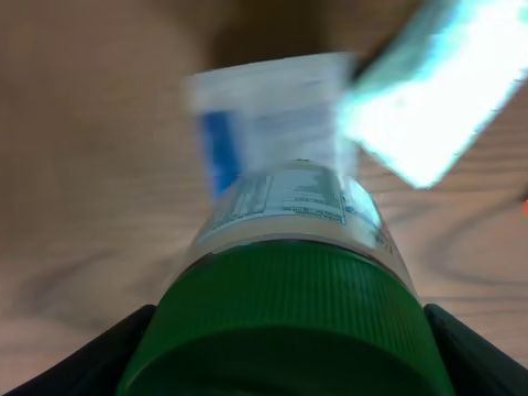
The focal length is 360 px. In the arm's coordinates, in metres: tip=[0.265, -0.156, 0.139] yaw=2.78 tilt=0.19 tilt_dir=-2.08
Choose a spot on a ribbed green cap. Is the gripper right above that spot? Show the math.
Ribbed green cap: at (287, 319)
Where the gripper would land: (279, 190)
Gap right in the image ~ 0.000 m
Gap up in the image ~ 0.022 m, ignoring height (the point only appears below the landing spot because of the viewpoint)
Image right, in the arm's axes = (cos(yaw), sin(yaw)) = (cos(2.78), sin(2.78)) = (-0.935, 0.354)
Image up, in the arm's axes = (-sin(yaw), cos(yaw)) = (-0.354, -0.935)
Move = gap right * image right + gap up * image up = 0.000 * (-0.935, 0.354) + 0.022 * (-0.354, -0.935) = (-0.008, -0.021) m
New position = tip + move = (0.265, -0.156) + (-0.008, -0.021) = (0.257, -0.177) m
Distance to move = sqrt((-0.008)**2 + (-0.021)**2) = 0.022 m
Lined up (within 0.02 m)? 0.022 >= 0.02, so no
